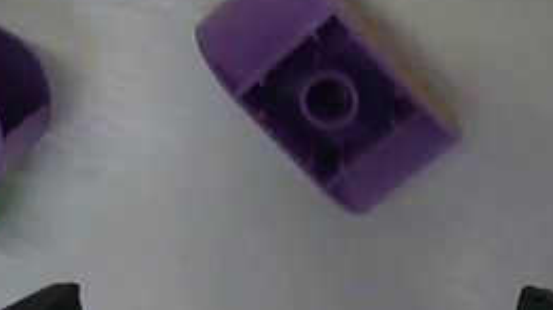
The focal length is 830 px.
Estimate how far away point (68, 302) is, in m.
0.14
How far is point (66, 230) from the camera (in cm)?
22.9
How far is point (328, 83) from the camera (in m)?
0.19
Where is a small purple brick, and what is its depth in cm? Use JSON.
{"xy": [294, 55], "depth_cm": 18.4}
